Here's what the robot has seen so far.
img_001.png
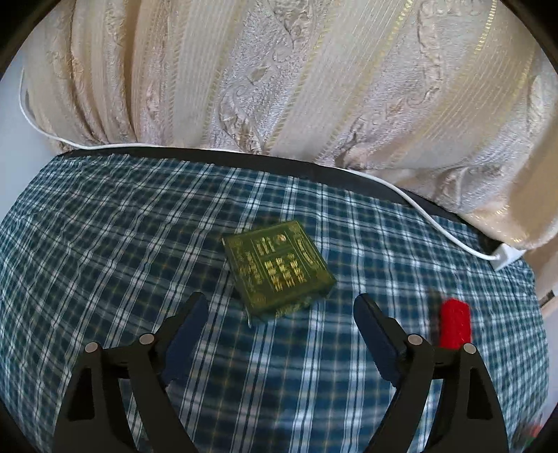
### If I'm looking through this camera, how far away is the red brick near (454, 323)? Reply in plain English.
It's 14.2 cm away.

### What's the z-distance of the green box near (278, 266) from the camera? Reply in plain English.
Somewhere near 14.9 cm.

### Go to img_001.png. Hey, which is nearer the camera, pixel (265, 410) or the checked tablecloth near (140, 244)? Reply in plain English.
Pretty sure it's pixel (265, 410).

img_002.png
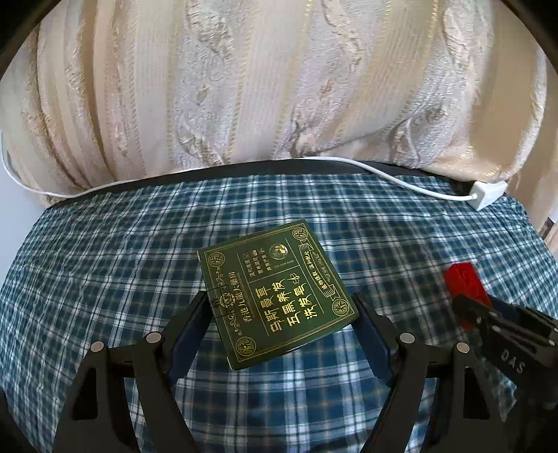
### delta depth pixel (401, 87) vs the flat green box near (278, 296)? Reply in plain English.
I'd say 8.9 cm.

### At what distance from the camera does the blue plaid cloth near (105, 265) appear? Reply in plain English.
Maybe 18.7 cm.

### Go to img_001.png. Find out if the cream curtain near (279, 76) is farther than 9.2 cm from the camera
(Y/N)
Y.

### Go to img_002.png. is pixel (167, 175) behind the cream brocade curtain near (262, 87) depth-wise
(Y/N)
Y.

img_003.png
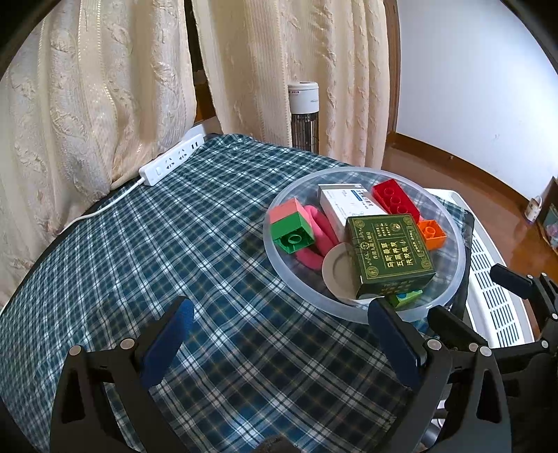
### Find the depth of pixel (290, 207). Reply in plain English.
Maybe 20.8 cm.

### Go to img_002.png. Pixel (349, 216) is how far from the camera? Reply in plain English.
Somewhere near 23.6 cm.

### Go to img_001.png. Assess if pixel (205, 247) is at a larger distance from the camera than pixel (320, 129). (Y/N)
N.

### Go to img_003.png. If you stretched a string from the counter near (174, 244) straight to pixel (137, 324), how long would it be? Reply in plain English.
Roughly 11.7 cm.

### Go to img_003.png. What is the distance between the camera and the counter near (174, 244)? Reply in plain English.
It's roughly 26.1 cm from the lens.

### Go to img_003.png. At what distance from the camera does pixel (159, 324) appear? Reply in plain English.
I'd estimate 7.8 cm.

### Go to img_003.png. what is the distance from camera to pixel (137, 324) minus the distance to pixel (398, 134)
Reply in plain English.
-182.5 cm.

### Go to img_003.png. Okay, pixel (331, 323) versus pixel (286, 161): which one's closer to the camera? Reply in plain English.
That's pixel (331, 323).

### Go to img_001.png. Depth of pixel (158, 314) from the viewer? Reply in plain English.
14.1 cm or so.

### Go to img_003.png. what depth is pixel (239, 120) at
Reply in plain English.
Pixel (239, 120) sits about 57.6 cm away.

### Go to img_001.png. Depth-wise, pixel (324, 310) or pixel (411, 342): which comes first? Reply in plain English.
Going with pixel (411, 342).

